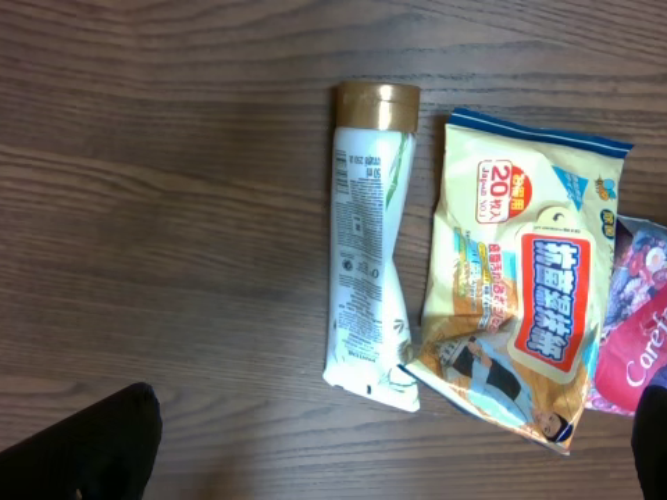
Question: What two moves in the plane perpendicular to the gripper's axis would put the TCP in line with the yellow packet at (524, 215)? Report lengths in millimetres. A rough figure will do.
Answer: right 83, down 30

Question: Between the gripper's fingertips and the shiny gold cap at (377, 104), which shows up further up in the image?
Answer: the shiny gold cap at (377, 104)

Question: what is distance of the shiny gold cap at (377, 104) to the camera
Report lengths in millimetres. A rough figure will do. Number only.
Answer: 245

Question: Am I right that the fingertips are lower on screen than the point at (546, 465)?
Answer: no

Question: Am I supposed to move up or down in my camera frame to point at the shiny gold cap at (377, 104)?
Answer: up

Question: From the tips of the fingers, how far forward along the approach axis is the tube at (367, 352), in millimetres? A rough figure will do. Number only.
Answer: 165

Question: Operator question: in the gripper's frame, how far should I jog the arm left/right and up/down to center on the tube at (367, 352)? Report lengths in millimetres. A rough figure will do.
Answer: left 14, down 116

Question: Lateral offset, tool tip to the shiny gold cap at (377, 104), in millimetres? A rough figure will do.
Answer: left 6

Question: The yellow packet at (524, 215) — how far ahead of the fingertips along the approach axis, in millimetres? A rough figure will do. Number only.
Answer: 188

